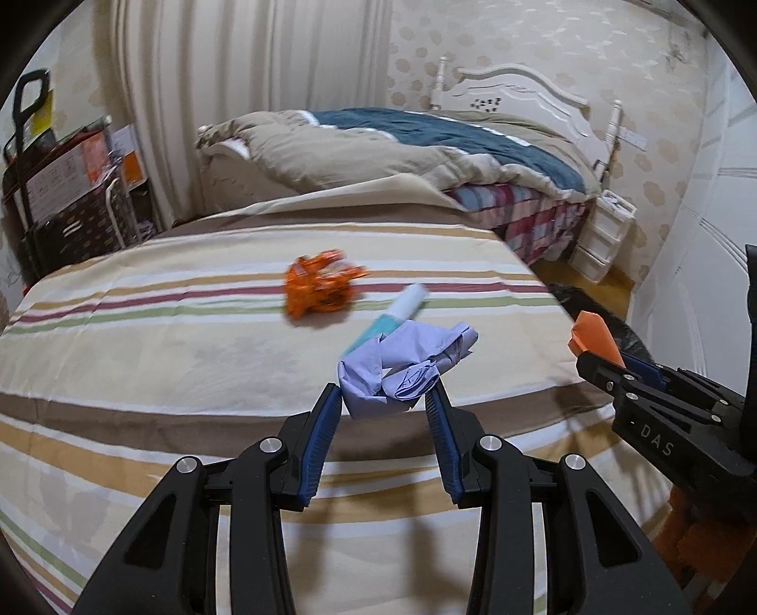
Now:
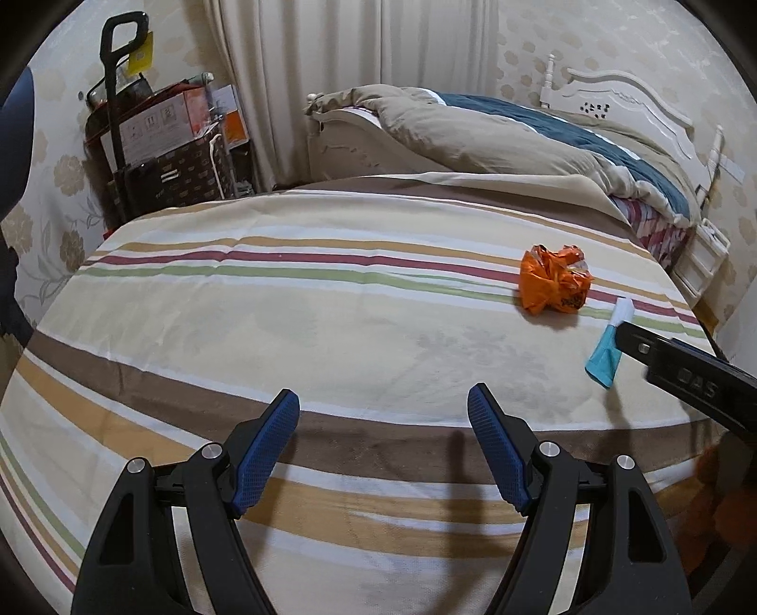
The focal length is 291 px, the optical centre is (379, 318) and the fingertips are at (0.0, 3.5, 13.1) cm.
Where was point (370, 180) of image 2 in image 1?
[207, 221]
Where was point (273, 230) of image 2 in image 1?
[129, 280]
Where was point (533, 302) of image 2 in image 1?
[292, 308]
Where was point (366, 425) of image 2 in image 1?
[157, 416]
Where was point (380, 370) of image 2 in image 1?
[170, 378]
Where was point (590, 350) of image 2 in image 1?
[350, 342]
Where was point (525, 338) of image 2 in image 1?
[284, 340]
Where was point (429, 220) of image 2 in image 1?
[238, 251]
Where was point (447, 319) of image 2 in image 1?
[223, 334]
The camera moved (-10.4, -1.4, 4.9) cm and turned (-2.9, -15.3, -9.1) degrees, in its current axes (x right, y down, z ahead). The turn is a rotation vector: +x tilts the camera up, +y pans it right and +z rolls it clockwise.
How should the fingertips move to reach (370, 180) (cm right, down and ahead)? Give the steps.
In image 1: (207, 221)
Lens distortion: too large to triangulate
Depth ≈ 30.6 cm
Right of the camera ≈ -1.1 cm
Down from the camera ≈ -15.7 cm
From the fingertips = (right, down, depth) - fingertips = (-1.1, -15.7, 30.6) - (0.0, 3.5, 13.1) = (-1.1, -19.2, 17.5) cm
Between the fingers? no
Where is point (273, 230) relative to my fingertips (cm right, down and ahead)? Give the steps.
In image 1: (129, 280)
Lens distortion: too large to triangulate
Depth ≈ 24.2 cm
Right of the camera ≈ -9.6 cm
Down from the camera ≈ -7.9 cm
From the fingertips = (right, down, depth) - fingertips = (-9.6, -7.9, 24.2) - (0.0, 3.5, 13.1) = (-9.6, -11.4, 11.1) cm
Between the fingers? no
